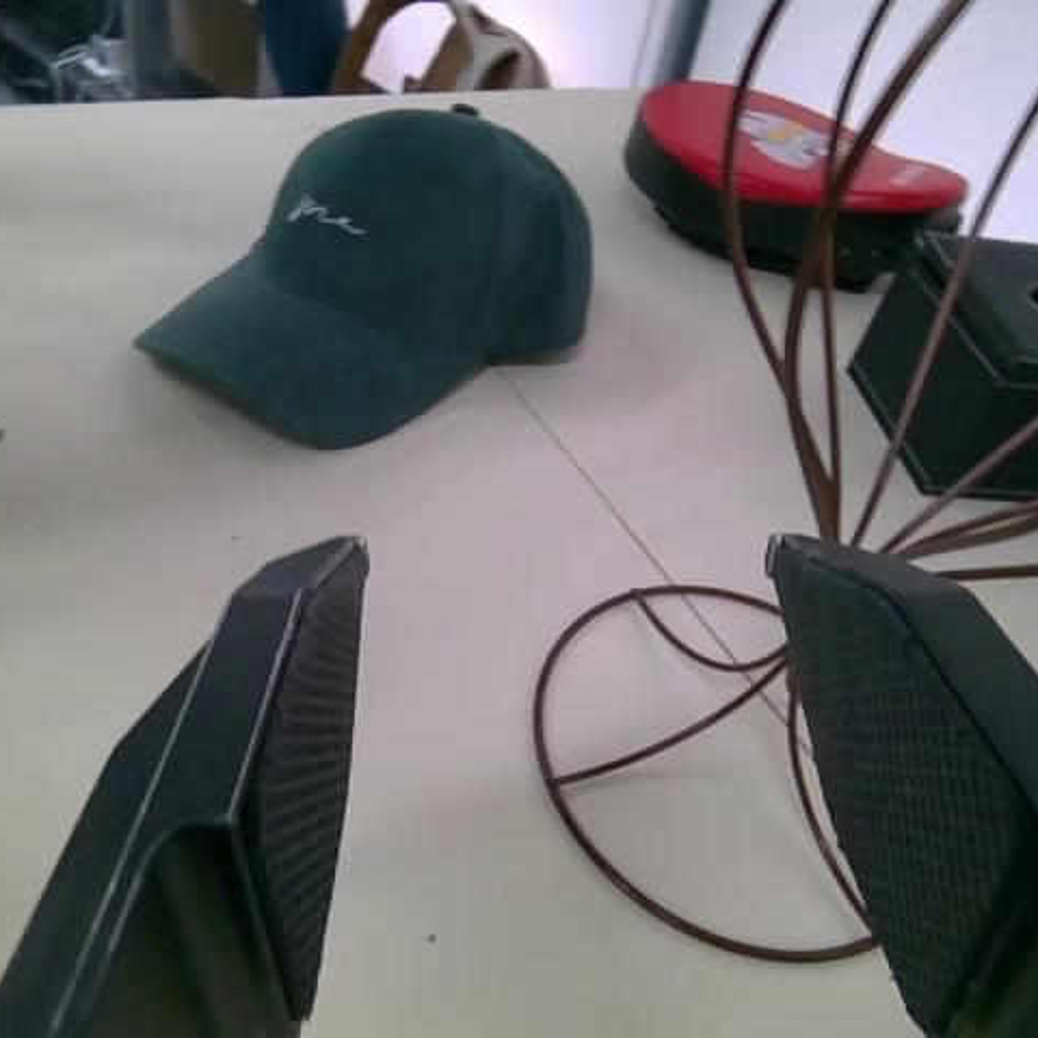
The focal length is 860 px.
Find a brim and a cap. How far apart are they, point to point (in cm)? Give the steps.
Brim: pixel (329, 379), depth ≈ 43.9 cm
Cap: pixel (420, 258), depth ≈ 45.6 cm
Gap in the image plane ≈ 8.1 cm
Depth gap = 45.6 − 43.9 = 1.7 cm
Total distance = √(gap in the image plane² + depth gap²) = √(8.1² + 1.7²) = 8.3 cm
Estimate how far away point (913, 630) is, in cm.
7.2
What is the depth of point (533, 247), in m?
0.48
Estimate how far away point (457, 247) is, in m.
0.46
